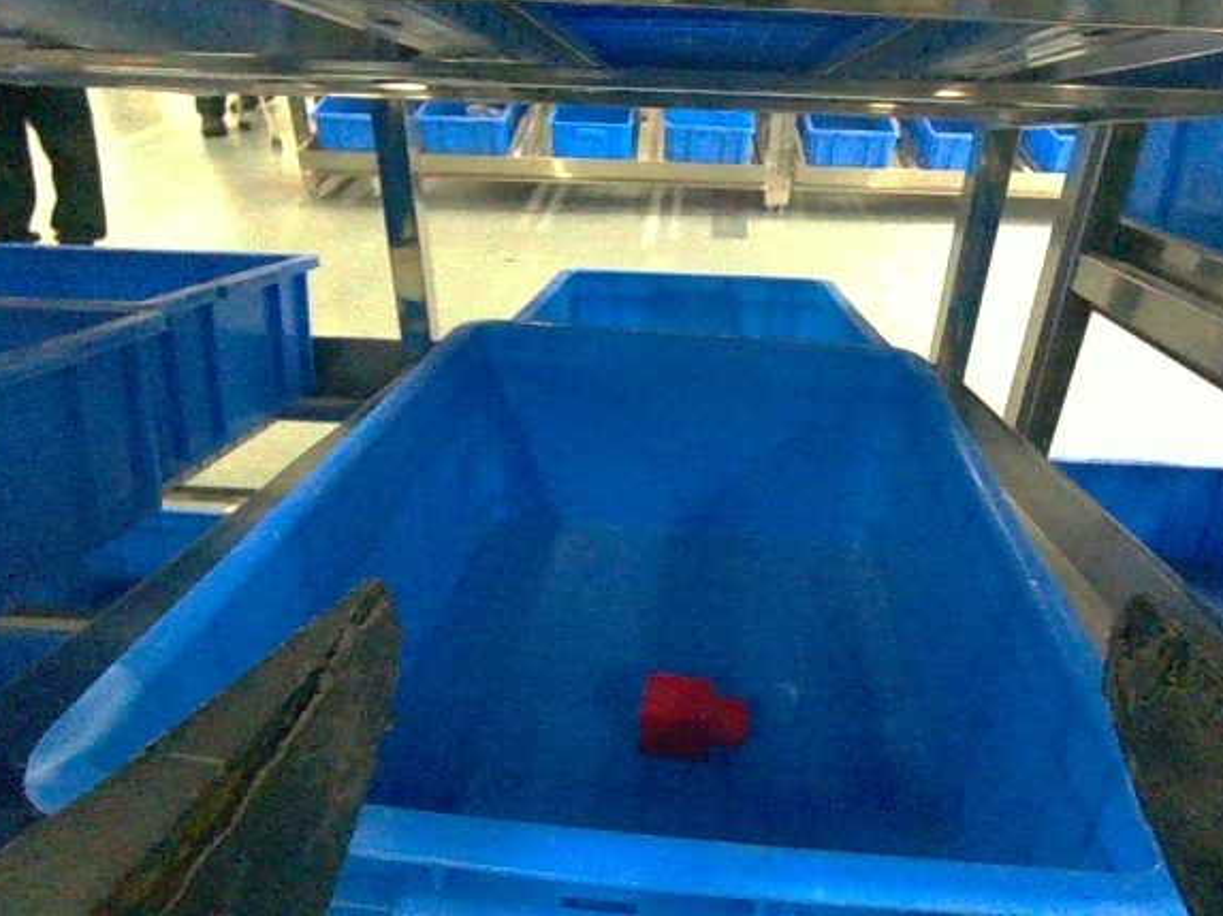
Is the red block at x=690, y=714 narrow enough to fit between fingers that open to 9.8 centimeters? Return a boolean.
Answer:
True
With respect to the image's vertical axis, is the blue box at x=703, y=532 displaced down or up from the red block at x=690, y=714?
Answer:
Up.
